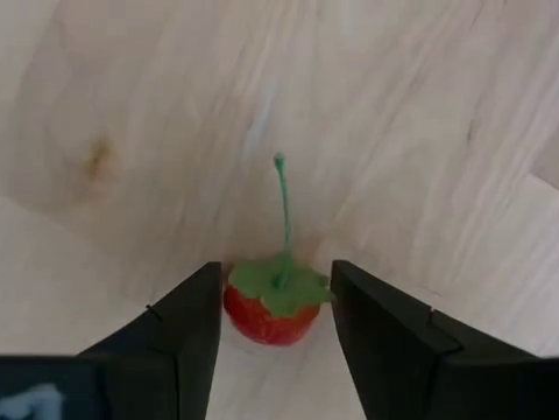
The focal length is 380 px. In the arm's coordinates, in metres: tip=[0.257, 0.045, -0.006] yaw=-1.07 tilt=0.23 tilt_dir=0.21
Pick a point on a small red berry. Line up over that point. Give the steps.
Small red berry: at (270, 314)
Going straight down, the gripper lands at: (275, 276)
Offset right in the picture ≈ -0.003 m
Offset up in the picture ≈ -0.009 m
Picture right, in the arm's axes = (cos(yaw), sin(yaw)) = (cos(-1.07), sin(-1.07)) = (0.480, -0.877)
Picture up, in the arm's axes = (-sin(yaw), cos(yaw)) = (0.877, 0.480)
Move = offset right · picture right + offset up · picture up = -0.003 · (0.480, -0.877) + (-0.009) · (0.877, 0.480) = (-0.009, -0.002) m
Goal = tip + move = (0.257, 0.045) + (-0.009, -0.002) = (0.248, 0.043) m
Length of the move = √((-0.009)² + (-0.002)²) = 0.009 m
Lined up already (within 0.02 m)? 0.009 < 0.02, so yes
